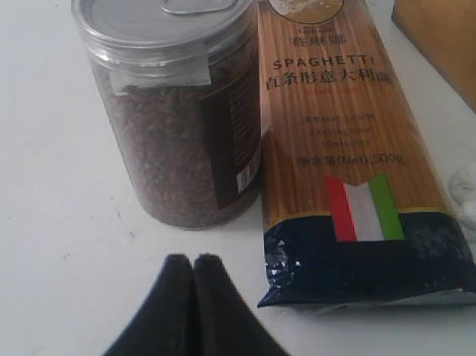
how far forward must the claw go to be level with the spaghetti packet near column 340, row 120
Looking down the gripper's axis, the fingertips are behind the spaghetti packet near column 340, row 120 by 6.1in.

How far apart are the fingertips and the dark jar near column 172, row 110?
From the end effector fingertips to the dark jar near column 172, row 110 it is 3.7in.

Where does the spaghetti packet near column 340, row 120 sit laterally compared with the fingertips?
The side offset from the fingertips to the spaghetti packet near column 340, row 120 works out to 3.2in right.

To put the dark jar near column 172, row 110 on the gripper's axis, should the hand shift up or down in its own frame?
In the gripper's own frame, pointing straight at the dark jar near column 172, row 110 requires the gripper to move up.

